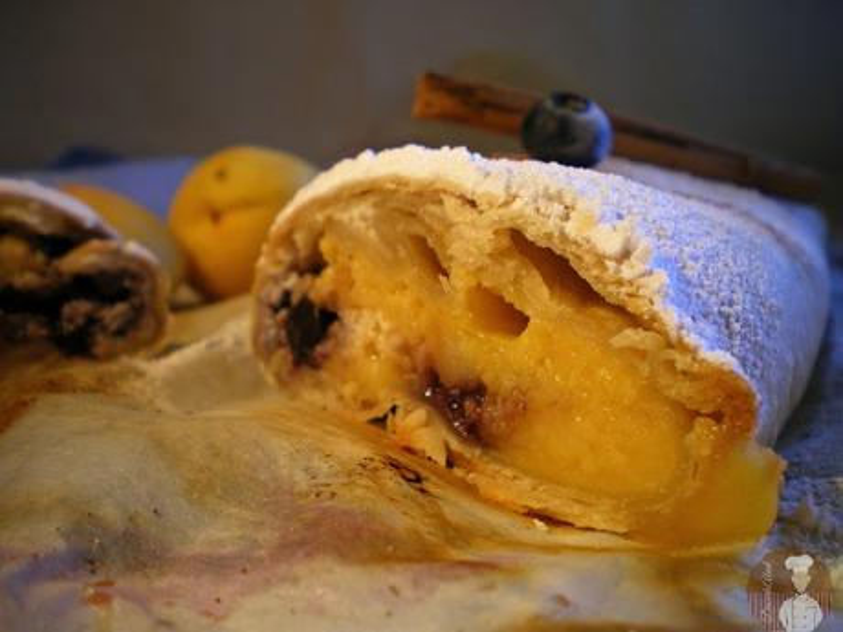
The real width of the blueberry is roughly 0.015 m.
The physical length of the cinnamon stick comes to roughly 0.079 m.
